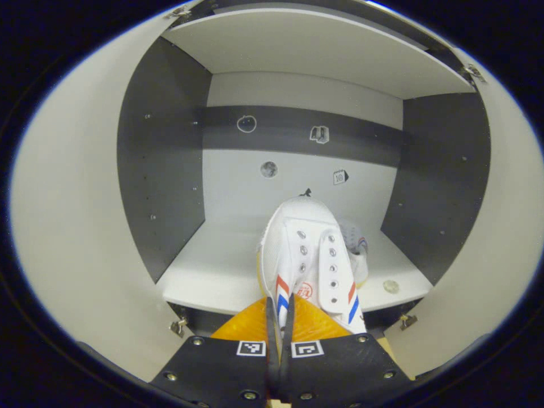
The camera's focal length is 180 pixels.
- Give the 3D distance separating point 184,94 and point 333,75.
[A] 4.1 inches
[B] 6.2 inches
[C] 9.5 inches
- [C]
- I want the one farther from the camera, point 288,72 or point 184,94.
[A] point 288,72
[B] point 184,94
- [A]
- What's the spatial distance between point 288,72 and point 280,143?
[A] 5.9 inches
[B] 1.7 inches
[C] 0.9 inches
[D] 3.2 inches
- [A]
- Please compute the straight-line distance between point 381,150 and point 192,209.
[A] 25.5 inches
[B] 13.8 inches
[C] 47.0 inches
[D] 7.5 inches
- [B]
